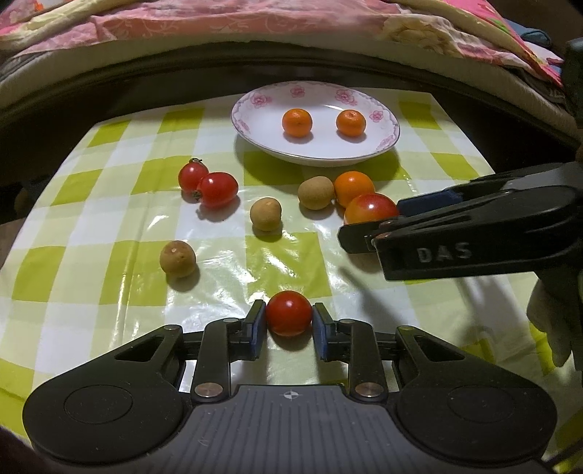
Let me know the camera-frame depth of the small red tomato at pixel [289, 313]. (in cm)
around 13.8 centimetres

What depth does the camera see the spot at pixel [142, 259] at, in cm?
around 18.3 centimetres

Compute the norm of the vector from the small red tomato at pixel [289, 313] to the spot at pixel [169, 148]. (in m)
around 0.237 metres

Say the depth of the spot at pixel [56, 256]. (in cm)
around 17.3 centimetres

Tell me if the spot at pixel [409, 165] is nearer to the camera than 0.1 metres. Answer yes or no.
no

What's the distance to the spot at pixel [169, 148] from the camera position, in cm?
around 27.0 centimetres

